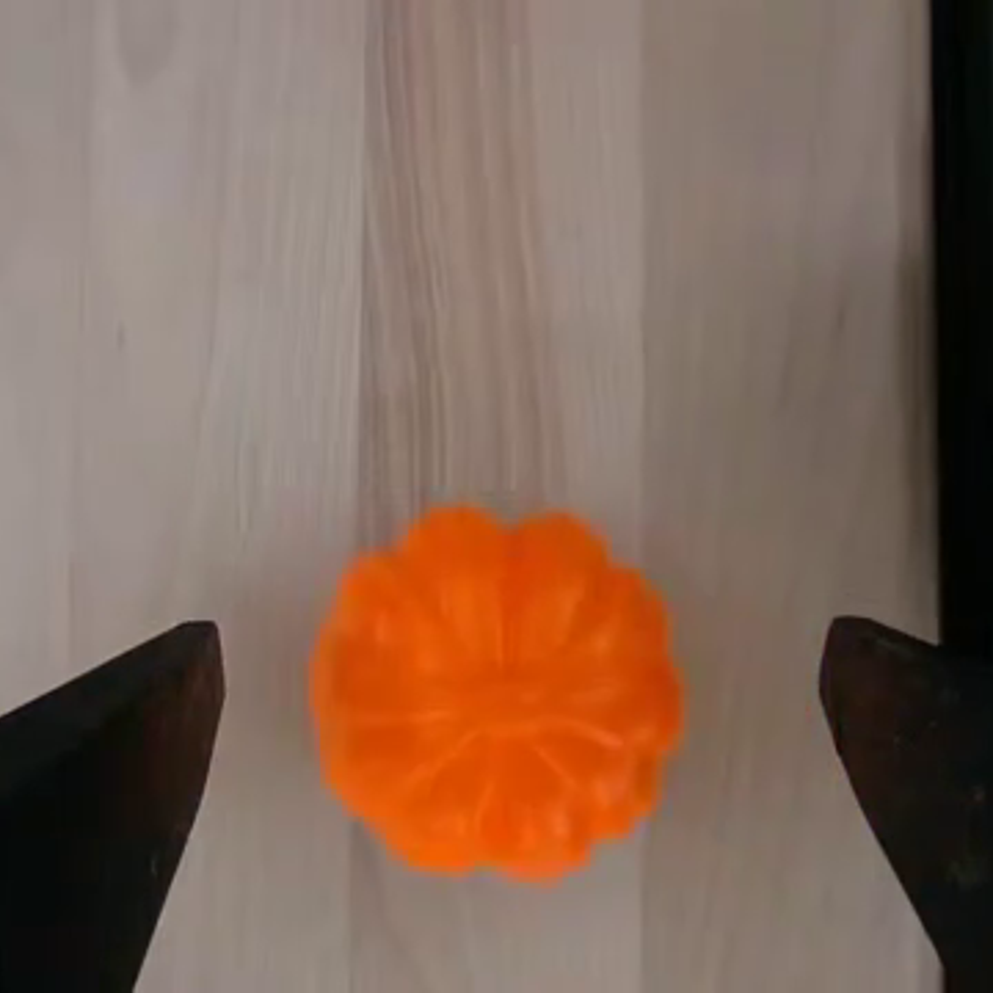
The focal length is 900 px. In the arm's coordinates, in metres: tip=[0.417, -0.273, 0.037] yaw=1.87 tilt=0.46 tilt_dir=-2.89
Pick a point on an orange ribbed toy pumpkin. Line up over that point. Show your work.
Orange ribbed toy pumpkin: at (497, 701)
Where the gripper would land: (498, 661)
Gap right in the picture ≈ -0.001 m
Gap up in the picture ≈ -0.005 m
Picture right, in the arm's axes = (cos(yaw), sin(yaw)) = (cos(1.87), sin(1.87)) = (-0.295, 0.956)
Picture up, in the arm's axes = (-sin(yaw), cos(yaw)) = (-0.956, -0.295)
Move = gap right * picture right + gap up * picture up = -0.001 * (-0.295, 0.956) + (-0.005) * (-0.956, -0.295) = (0.005, 0.001) m
Goal = tip + move = (0.417, -0.273) + (0.005, 0.001) = (0.422, -0.272) m
Length of the move = sqrt(0.005^2 + 0.001^2) = 0.005 m
Lined up before moving (within 0.02 m)? 0.005 < 0.02, so yes
